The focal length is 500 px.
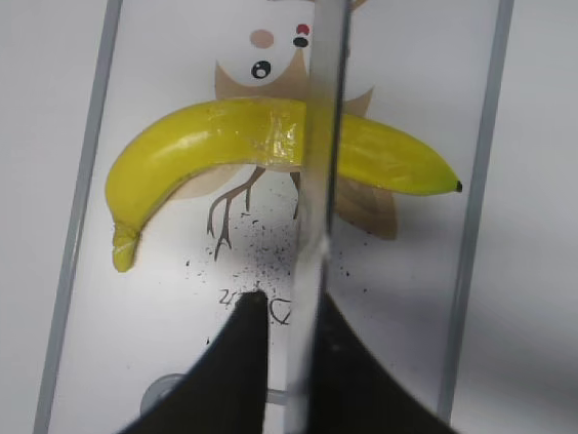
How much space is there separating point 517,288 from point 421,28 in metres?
0.157

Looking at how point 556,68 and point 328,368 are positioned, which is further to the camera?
point 556,68

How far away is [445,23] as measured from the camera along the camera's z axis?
0.281m

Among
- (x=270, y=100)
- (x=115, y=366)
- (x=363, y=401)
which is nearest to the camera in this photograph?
(x=363, y=401)

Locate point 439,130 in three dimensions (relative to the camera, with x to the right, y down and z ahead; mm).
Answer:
(84, -48, 283)

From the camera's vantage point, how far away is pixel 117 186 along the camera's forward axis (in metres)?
0.249

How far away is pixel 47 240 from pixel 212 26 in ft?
0.494

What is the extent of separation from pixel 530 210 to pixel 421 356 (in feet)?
0.337

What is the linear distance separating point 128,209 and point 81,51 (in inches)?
3.81

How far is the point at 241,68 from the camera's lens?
276 mm

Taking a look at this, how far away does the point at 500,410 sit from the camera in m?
0.297

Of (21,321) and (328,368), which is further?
(21,321)

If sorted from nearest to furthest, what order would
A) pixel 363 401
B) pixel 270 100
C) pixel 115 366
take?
pixel 363 401 → pixel 270 100 → pixel 115 366

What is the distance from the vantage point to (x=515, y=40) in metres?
0.284

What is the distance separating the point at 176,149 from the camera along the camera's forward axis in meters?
0.243

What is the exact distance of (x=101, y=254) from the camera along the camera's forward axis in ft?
0.907

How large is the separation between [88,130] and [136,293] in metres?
0.094

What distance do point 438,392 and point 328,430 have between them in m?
0.235

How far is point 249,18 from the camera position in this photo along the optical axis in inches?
10.84

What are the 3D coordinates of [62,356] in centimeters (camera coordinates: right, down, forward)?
(-12.5, 7.7, 27.9)

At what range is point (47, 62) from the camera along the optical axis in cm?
27.6

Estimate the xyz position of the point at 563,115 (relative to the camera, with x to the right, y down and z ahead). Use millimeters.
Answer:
(154, -57, 288)

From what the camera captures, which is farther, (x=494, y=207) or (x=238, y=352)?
(x=494, y=207)
